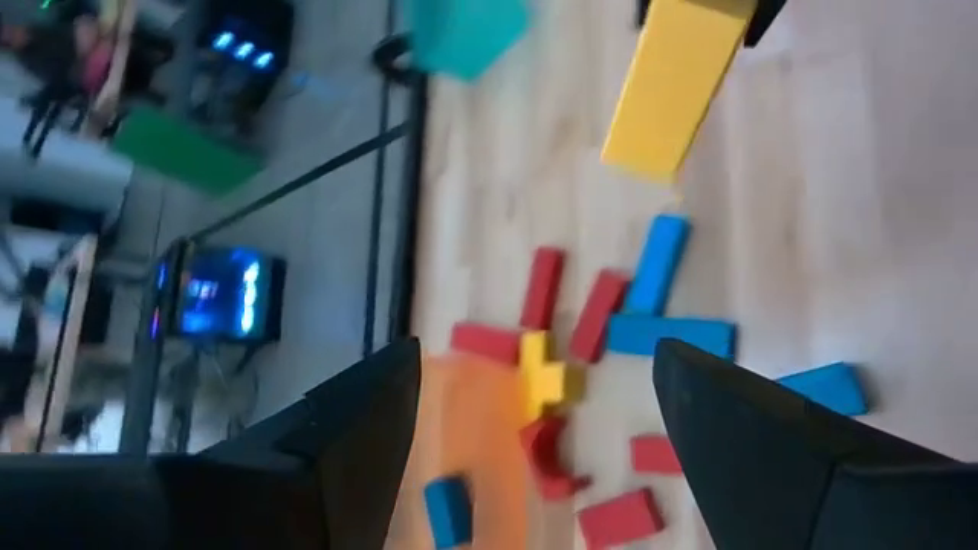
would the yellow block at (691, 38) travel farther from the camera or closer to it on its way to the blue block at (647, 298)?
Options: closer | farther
farther
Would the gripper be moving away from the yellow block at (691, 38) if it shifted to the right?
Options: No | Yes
No
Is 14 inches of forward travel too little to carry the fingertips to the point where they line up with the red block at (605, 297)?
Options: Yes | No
No
